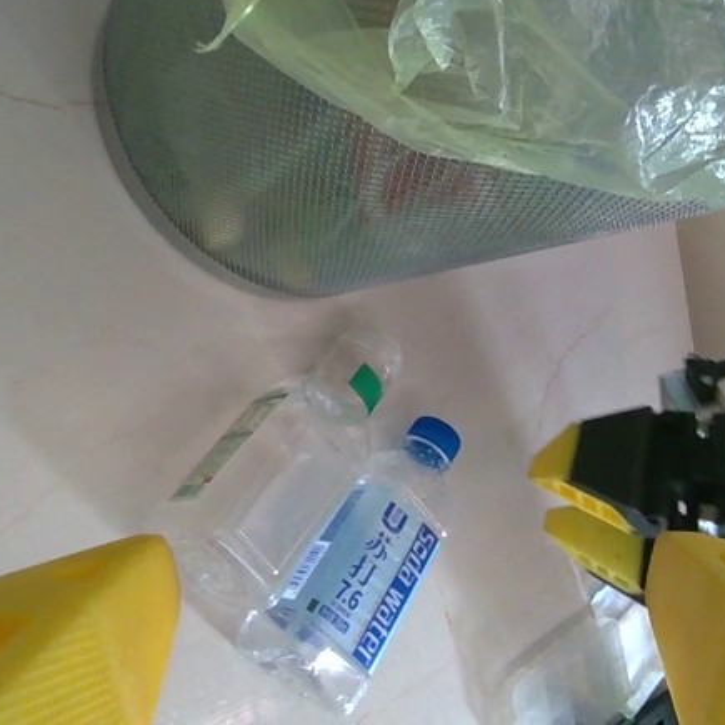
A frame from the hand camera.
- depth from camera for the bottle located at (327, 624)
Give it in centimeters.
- approximately 29.5 cm
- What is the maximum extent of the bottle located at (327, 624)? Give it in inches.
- approximately 6.3 in
